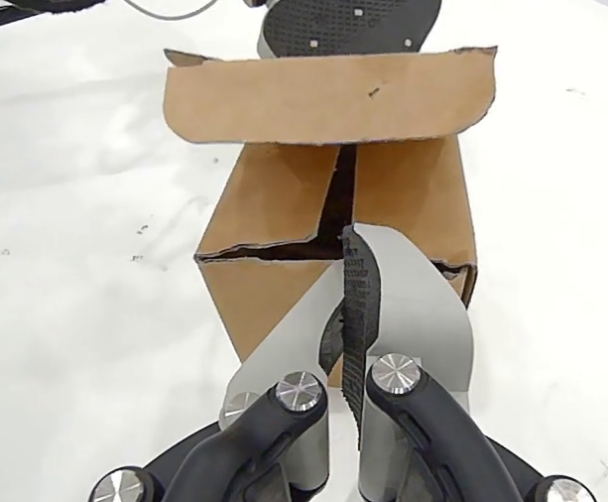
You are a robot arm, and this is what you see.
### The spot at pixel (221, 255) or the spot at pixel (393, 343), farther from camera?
The spot at pixel (221, 255).

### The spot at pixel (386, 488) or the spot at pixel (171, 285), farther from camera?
The spot at pixel (171, 285).

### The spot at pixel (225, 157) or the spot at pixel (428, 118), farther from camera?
The spot at pixel (225, 157).

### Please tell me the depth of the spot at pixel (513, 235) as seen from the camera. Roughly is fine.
240 mm.

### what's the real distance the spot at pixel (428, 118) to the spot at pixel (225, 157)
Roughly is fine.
213 mm.

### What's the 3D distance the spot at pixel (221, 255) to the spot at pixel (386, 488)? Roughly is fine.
73 mm.

